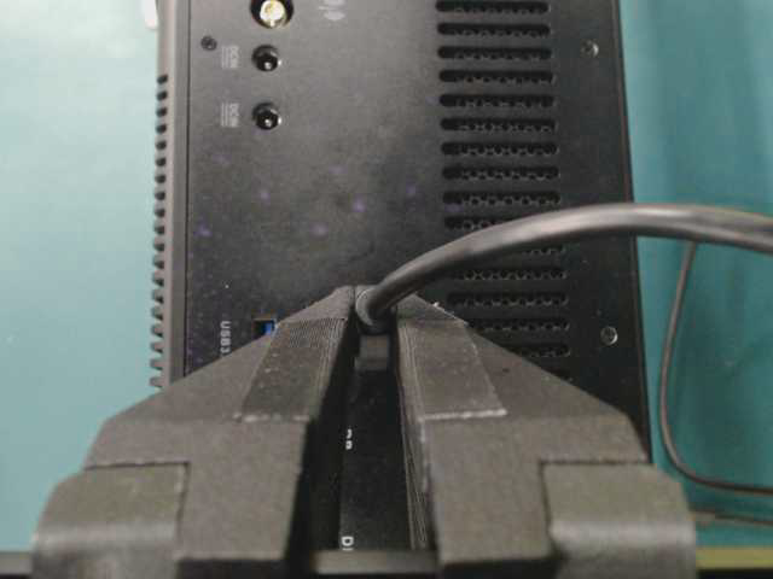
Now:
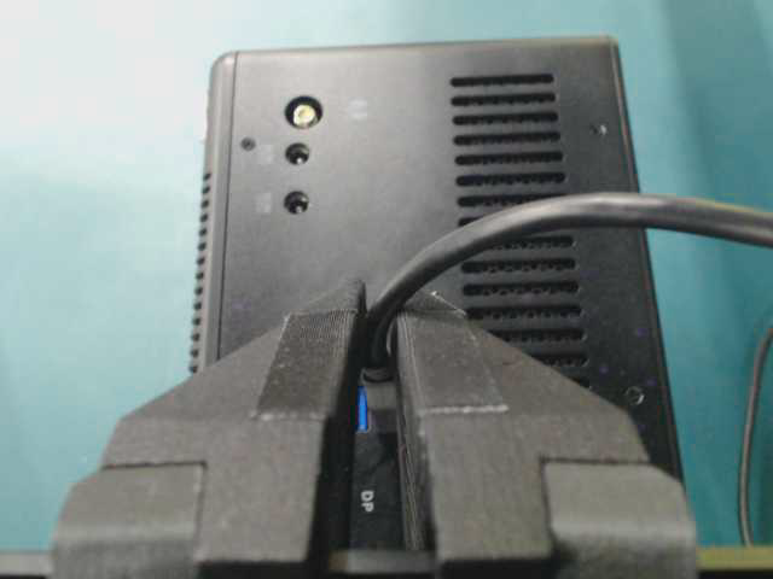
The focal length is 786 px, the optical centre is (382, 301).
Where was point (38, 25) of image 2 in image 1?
out of view
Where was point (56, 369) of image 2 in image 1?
out of view
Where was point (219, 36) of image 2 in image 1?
out of view
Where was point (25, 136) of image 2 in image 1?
out of view
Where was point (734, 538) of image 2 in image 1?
[657, 437]
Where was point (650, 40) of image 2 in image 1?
out of view
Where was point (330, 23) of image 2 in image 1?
out of view
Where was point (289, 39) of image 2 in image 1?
out of view
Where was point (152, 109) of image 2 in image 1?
out of view
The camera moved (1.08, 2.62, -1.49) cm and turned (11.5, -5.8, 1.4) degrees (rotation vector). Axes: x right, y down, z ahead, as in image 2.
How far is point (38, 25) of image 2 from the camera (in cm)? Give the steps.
Same point in image 1: out of view, so can't triangulate
Estimated depth: about 44.0 cm
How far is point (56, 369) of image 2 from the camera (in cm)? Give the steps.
Same point in image 1: out of view, so can't triangulate
Estimated depth: about 38.2 cm
